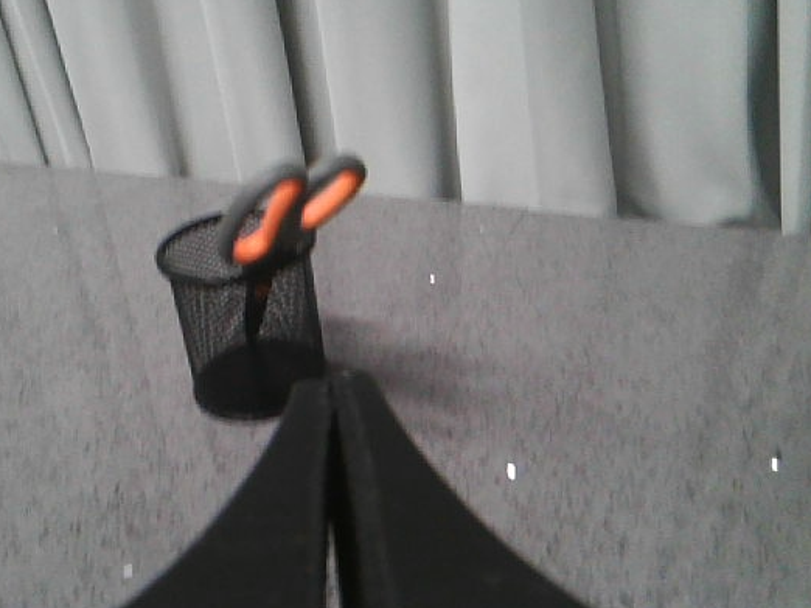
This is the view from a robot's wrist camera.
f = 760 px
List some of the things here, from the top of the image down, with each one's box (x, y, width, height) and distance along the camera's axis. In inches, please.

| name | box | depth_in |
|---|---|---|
| orange and black scissors | [218, 154, 149, 190] | 13.8 |
| black mesh pen holder | [155, 215, 170, 203] | 15.9 |

